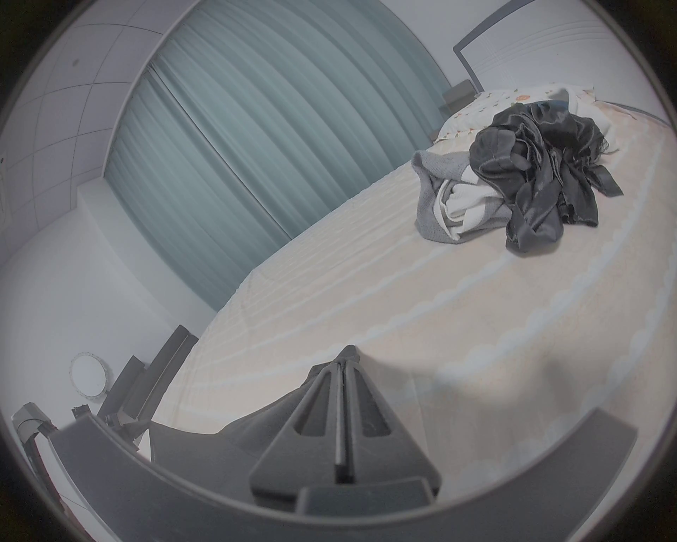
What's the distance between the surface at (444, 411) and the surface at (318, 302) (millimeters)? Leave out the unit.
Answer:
264
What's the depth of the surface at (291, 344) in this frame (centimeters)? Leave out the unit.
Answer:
28.4
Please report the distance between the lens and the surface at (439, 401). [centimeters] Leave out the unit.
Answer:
10.8
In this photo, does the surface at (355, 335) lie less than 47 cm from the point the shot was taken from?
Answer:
Yes.
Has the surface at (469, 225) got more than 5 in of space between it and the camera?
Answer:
Yes.
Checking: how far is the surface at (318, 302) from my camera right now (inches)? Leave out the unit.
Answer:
13.2
